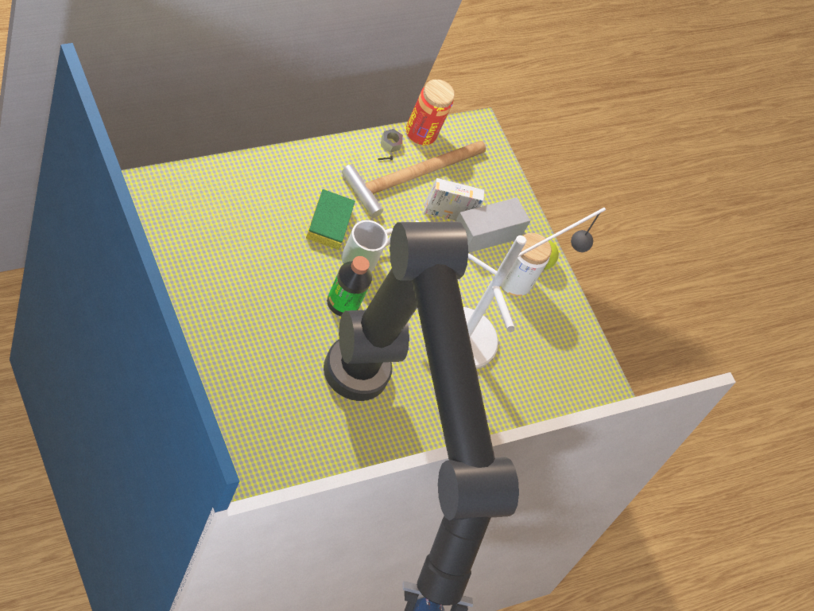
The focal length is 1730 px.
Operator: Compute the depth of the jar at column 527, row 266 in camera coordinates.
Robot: 10.4 ft
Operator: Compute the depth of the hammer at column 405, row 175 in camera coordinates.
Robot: 10.9 ft
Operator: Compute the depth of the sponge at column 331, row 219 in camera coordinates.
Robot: 10.5 ft
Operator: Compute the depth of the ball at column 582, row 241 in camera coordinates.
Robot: 10.0 ft
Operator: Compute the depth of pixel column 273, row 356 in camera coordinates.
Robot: 10.0 ft
